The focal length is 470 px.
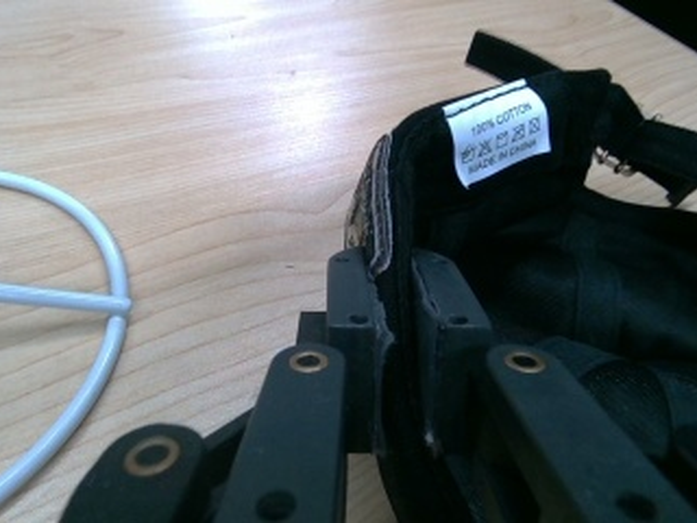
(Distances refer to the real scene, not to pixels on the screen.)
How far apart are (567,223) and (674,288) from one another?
0.145 ft

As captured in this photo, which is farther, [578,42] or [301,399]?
[578,42]

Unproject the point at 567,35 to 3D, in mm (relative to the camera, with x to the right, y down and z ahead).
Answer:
(156, -161, 337)

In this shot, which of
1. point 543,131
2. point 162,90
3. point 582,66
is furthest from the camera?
point 582,66

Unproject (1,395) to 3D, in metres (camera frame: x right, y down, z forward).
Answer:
(-0.099, 0.038, 0.130)

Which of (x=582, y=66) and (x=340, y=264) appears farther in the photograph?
(x=582, y=66)

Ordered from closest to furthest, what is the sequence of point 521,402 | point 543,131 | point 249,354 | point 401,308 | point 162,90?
point 521,402
point 401,308
point 543,131
point 249,354
point 162,90

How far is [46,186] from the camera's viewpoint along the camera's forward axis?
6.78 inches

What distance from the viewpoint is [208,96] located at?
0.227 m

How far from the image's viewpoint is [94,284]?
15.6 centimetres

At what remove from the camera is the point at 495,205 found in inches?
6.20

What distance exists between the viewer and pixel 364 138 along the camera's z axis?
8.97 inches

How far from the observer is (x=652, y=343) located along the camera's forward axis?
0.168 meters

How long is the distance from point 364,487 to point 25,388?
102mm

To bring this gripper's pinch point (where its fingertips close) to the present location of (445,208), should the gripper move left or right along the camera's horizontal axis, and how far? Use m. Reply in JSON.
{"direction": "right", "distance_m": 0.020}

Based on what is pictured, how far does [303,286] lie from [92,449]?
8.2 cm

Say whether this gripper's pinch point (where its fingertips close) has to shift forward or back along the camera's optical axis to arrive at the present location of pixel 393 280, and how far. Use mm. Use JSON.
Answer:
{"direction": "back", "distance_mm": 20}

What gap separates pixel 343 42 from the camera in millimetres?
279

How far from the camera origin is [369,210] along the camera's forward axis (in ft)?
0.342

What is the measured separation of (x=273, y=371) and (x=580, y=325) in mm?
139

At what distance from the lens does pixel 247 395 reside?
143 mm

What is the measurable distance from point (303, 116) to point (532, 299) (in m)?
0.135

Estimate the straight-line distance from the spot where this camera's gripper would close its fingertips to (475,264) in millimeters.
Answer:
76

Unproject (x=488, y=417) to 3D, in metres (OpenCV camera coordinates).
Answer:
(0.021, 0.023, 0.071)

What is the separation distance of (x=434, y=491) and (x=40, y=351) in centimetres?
12.4

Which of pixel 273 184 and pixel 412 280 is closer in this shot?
pixel 412 280

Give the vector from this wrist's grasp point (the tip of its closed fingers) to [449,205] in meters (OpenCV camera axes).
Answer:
(0.021, -0.022, 0.022)
